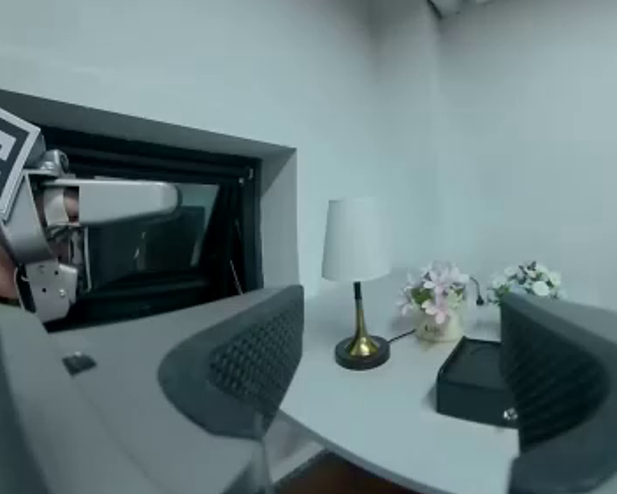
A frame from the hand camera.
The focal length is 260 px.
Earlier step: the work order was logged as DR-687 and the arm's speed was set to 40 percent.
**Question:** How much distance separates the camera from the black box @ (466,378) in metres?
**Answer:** 0.367 m.

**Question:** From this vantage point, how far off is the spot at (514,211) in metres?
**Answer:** 1.039 m.

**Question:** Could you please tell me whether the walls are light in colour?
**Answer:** Yes, they are.

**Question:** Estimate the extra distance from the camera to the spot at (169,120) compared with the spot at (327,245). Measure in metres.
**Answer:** 0.173 m.

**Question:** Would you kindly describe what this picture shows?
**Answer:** Two dark, textured gripper fingers reach toward a white table holding a lamp, potted flowers and a black box, with a dark-framed opening and part of a robot arm to the left.

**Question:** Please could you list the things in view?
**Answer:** Table, lamp, two flower arrangements, black box, dark-framed opening, robot arm part, gripper fingers

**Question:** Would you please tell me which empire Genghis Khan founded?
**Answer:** The Mongol Empire

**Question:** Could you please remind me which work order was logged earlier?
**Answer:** DR-687

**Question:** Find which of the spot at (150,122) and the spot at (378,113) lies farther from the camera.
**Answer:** The spot at (378,113).

